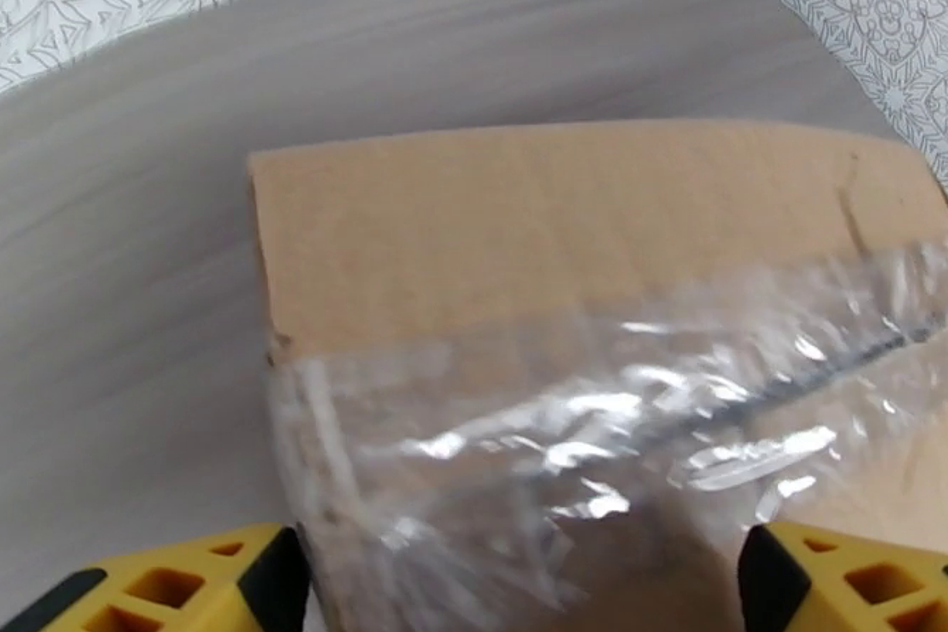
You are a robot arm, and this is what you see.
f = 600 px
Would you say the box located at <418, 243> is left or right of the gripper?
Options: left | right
left
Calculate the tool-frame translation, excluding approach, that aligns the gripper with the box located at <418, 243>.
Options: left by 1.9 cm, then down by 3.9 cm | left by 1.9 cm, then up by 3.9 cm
left by 1.9 cm, then up by 3.9 cm
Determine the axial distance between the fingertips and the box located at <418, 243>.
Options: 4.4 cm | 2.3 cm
4.4 cm
